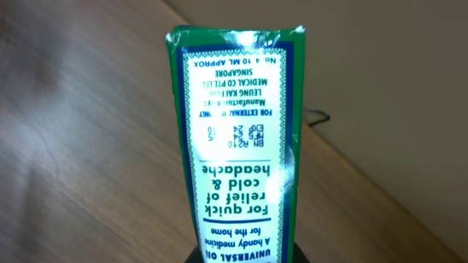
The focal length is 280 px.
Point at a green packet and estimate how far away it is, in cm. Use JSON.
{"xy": [236, 67], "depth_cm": 5.9}
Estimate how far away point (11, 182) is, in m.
0.374
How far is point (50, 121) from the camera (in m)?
0.415
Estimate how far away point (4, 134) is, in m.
0.388
